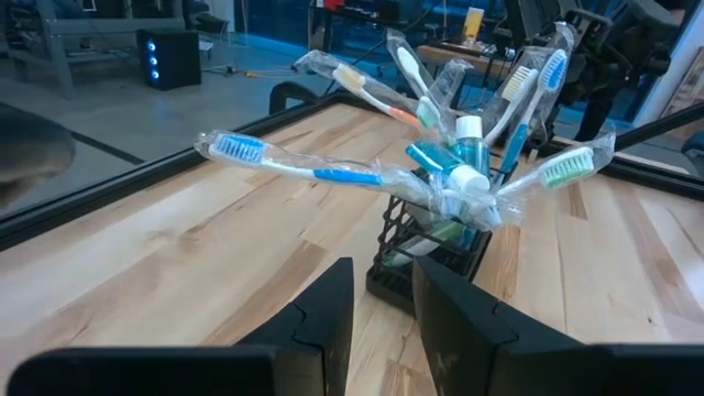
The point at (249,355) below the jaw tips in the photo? yes
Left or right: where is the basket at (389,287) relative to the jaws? right
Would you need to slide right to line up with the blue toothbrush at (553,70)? yes
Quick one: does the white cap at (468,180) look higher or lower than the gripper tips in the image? higher
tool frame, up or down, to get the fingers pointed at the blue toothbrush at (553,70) up
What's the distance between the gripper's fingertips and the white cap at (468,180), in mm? 121 millimetres
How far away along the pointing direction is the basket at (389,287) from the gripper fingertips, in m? 0.158 metres
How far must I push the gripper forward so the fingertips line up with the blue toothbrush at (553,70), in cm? 21.6 centimetres
